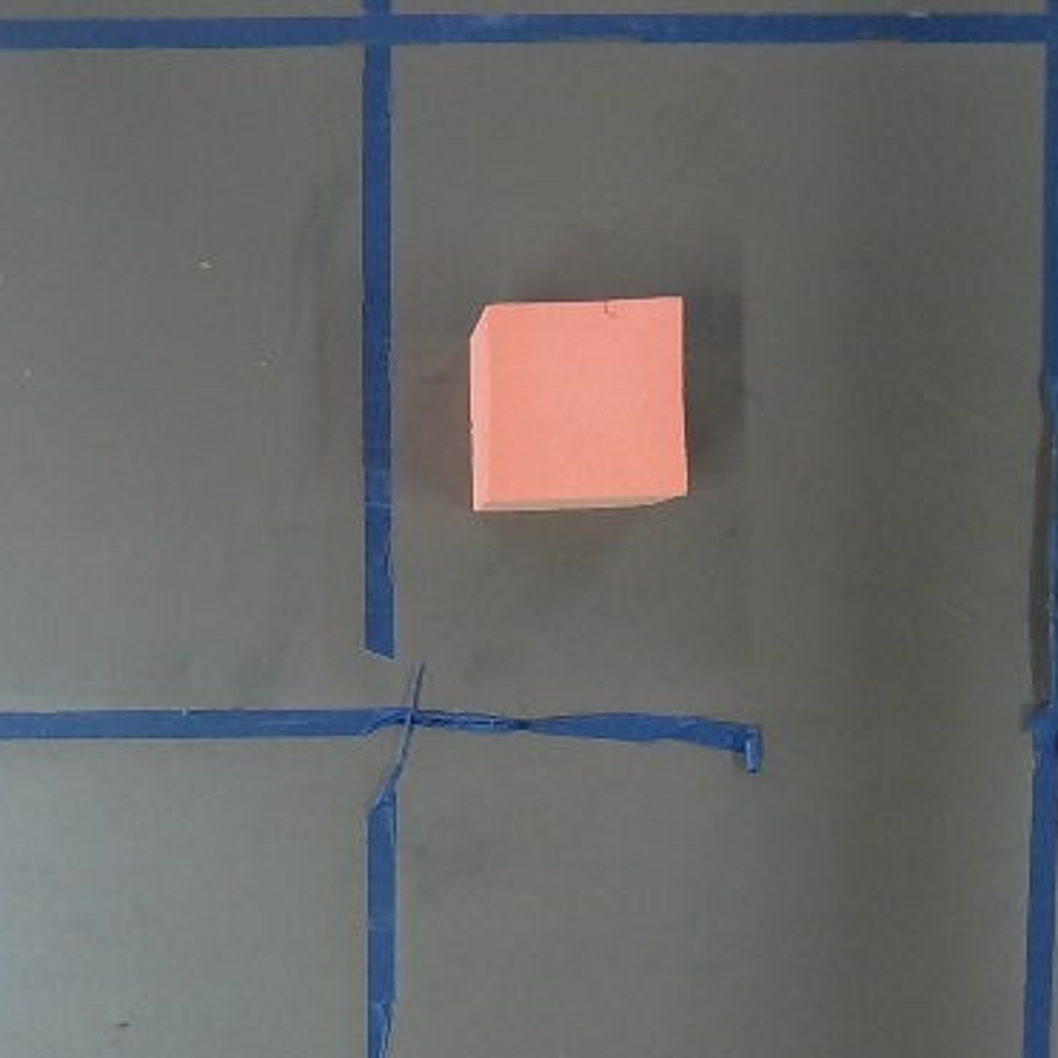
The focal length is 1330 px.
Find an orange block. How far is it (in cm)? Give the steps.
Location: (577, 383)
Endpoints: (576, 302), (580, 504)
Size in the image = sqrt((580 - 576)^2 + (504 - 302)^2) = 202 px
Real size: about 6.1 cm
Distance = focal length * real size / size in the image = 1330 * 6.1 / 202 = 40.2 cm
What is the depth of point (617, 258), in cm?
45.9
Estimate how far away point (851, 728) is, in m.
0.47
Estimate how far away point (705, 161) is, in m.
0.46
